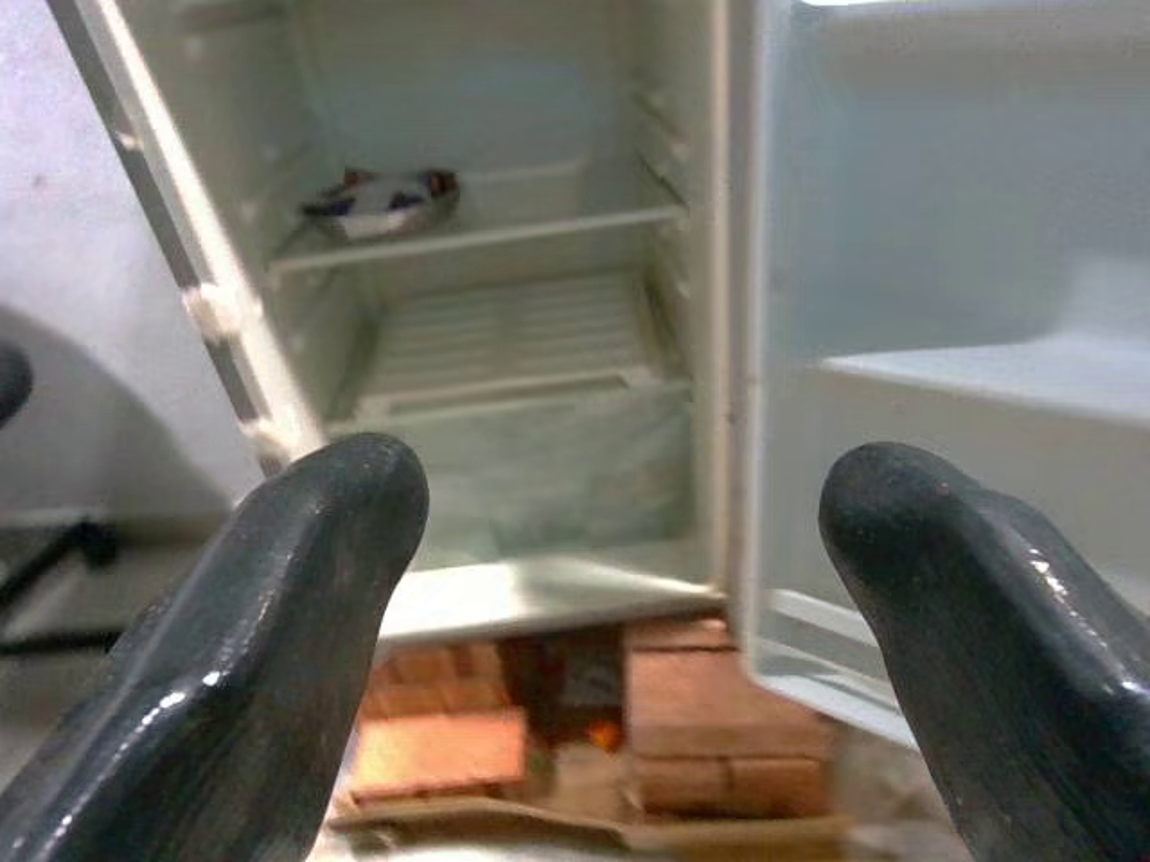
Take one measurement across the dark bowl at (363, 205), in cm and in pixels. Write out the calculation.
Actual size ≈ 14.4 cm
Edge pixels: (300, 207), (455, 204)
Size in the image = √((455 − 300)² + (207 − 204)²) = 155 px
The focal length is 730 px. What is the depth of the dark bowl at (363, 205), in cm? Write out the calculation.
Distance from the camera = focal length × actual size / size in the image = 730 × 14.4 / 155 = 67.8 cm
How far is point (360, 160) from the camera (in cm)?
82.6
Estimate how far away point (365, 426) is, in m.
0.738
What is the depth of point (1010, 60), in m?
0.342
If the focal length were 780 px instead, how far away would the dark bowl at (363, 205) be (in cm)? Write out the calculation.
Distance from the camera = focal length × actual size / size in the image = 780 × 14.4 / 155 = 72.5 cm
